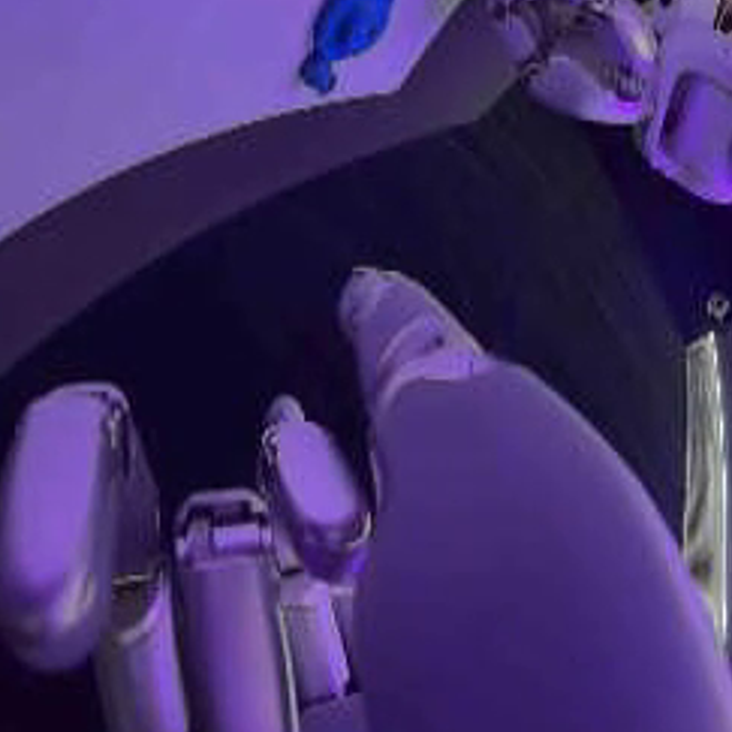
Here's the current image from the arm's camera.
[INFO] the spot at (447, 82)/the spot at (281, 170) farther from lens: The spot at (447, 82)
[INFO] the spot at (700, 275) camera distance: 2432mm
[INFO] est. distance the spot at (281, 170) to the spot at (134, 76): 225mm
[INFO] more remote of the spot at (269, 134) and the spot at (134, 76): The spot at (269, 134)
